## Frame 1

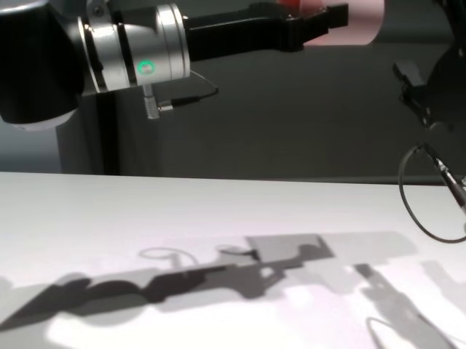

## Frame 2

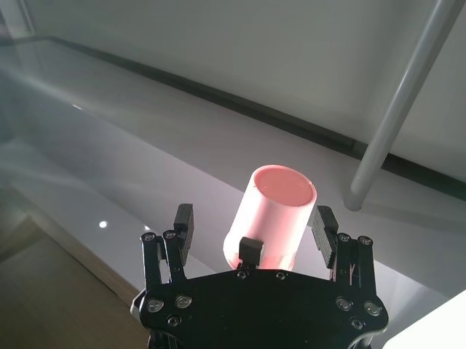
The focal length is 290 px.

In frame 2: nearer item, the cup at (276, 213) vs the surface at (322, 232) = The surface at (322, 232).
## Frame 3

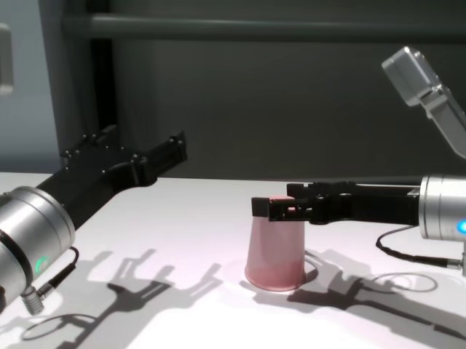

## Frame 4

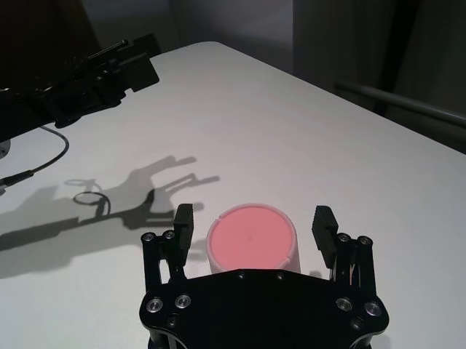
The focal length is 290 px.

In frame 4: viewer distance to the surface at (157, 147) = 0.390 m.
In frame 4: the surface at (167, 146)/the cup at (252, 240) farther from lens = The surface at (167, 146).
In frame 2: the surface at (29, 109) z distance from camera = 1.356 m.
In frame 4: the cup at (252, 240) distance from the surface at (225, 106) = 0.322 m.
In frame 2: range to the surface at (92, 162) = 1.282 m.
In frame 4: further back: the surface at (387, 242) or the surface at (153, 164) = The surface at (153, 164).
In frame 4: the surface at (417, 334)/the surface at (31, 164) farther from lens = The surface at (31, 164).
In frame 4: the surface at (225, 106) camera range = 0.449 m.
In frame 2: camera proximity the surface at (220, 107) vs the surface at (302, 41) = The surface at (302, 41).
